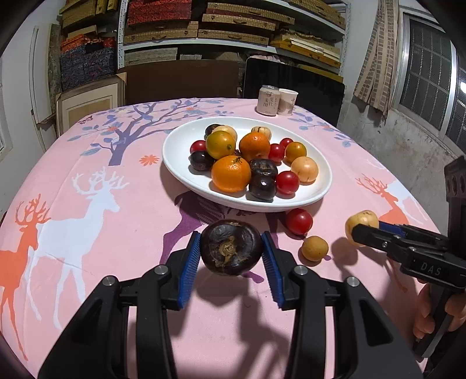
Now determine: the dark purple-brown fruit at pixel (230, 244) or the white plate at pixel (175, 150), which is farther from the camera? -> The white plate sits farther back.
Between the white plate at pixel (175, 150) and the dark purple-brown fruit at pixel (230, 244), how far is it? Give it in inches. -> Estimated: 7.5 in.
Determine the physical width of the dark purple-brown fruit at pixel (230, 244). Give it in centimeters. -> It measures about 3.8 cm.
